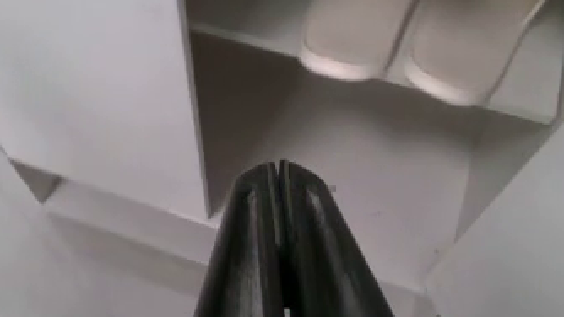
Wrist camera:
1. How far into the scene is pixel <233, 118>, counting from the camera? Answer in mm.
Maybe 735mm.
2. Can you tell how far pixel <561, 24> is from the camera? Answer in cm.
I'd estimate 47.9cm.
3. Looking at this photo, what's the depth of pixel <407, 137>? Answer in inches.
28.3in from the camera.
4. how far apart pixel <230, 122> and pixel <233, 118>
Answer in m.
approx 0.006m
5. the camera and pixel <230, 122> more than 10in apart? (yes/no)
yes
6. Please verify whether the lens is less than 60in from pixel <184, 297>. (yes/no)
yes
